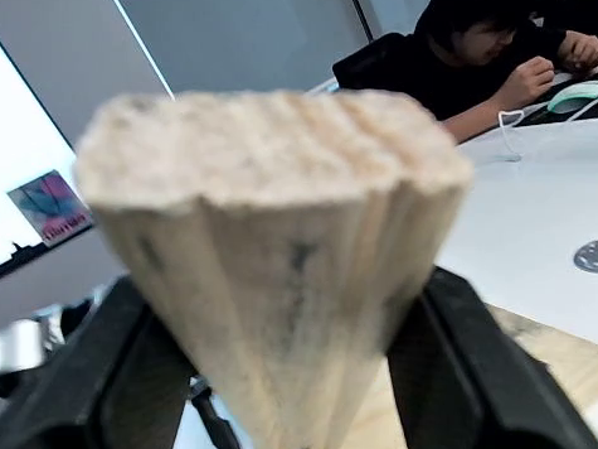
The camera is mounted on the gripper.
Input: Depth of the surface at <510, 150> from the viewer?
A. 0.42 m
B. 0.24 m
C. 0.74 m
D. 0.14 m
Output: C
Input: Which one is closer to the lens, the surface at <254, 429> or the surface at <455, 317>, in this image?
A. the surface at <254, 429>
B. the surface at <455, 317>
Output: B
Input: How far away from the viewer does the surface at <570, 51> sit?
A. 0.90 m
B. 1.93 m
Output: A
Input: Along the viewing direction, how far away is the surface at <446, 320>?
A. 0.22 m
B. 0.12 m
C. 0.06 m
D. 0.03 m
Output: C
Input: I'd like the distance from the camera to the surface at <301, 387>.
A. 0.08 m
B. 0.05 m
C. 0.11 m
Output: A
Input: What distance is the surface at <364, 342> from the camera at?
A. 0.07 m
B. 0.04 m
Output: A
